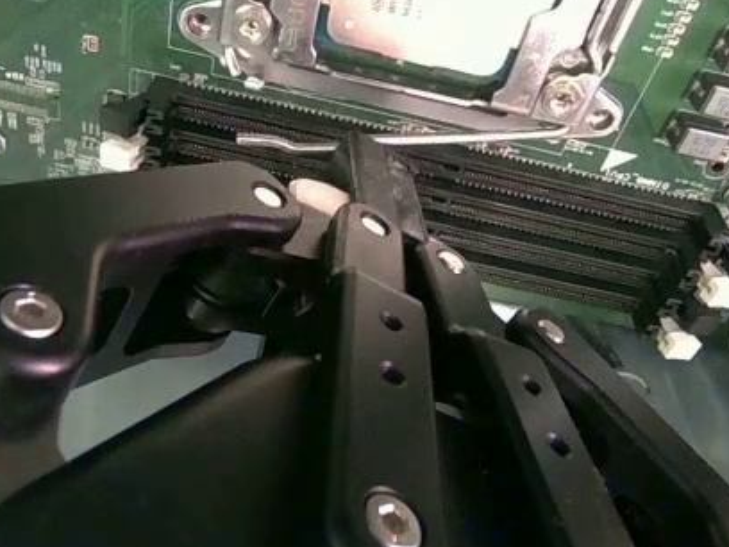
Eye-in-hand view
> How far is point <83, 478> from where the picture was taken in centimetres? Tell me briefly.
Point <83, 478> sits about 6.3 cm away.
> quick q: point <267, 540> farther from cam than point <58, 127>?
No
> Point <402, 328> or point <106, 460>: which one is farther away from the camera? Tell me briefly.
The more distant is point <402, 328>.
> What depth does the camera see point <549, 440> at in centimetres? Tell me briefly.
Depth: 9.0 cm.
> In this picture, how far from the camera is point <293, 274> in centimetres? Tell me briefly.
About 11.1 cm from the camera.
